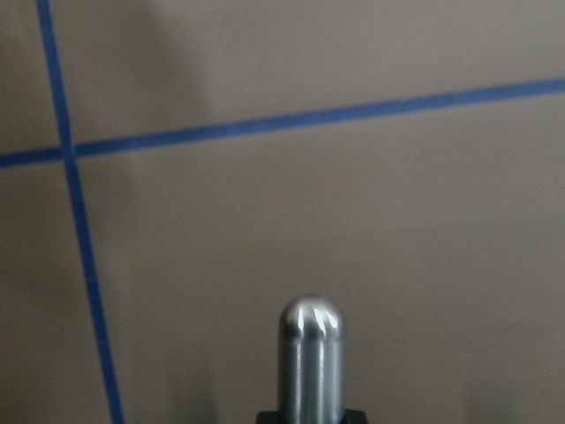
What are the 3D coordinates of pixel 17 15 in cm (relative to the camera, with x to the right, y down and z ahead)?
(-18.3, -13.7, 28.0)

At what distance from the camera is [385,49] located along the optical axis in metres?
0.265

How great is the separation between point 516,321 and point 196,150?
245 millimetres

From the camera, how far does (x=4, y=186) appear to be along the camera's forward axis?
292 mm

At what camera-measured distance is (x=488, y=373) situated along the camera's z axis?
0.918 ft

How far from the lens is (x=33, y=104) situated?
0.285 m

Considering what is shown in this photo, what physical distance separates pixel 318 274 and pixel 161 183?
12.5cm

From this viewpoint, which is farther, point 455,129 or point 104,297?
point 104,297

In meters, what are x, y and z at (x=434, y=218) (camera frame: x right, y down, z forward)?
(0.101, 0.003, 0.273)

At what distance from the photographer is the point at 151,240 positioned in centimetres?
28.8

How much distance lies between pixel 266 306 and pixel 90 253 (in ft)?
0.428

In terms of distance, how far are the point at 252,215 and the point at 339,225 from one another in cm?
6.0

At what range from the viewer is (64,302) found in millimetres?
297

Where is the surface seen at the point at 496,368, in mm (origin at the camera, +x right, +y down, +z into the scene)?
(145, 105, 279)

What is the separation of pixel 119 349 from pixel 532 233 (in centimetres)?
29.6

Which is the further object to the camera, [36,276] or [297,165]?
[36,276]

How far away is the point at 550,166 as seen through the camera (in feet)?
0.868

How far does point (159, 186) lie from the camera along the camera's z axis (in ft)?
0.932

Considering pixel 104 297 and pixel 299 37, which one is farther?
pixel 104 297

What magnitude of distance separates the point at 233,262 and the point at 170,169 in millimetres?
78

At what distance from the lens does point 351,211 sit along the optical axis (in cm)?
27.6
